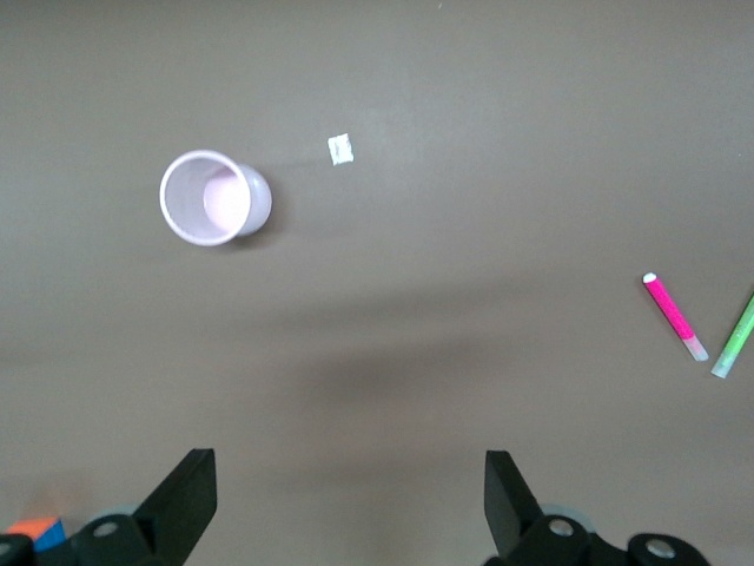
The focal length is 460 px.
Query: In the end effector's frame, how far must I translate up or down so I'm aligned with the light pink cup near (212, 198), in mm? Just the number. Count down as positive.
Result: -134
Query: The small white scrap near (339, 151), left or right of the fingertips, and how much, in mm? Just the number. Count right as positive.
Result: -38
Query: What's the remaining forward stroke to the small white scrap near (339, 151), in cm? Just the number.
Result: 38.7
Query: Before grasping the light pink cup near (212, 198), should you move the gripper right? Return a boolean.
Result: false
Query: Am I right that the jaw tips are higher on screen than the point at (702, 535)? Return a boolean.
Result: true
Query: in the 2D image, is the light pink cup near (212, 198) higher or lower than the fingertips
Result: higher
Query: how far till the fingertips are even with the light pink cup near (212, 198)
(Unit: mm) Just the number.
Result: 384
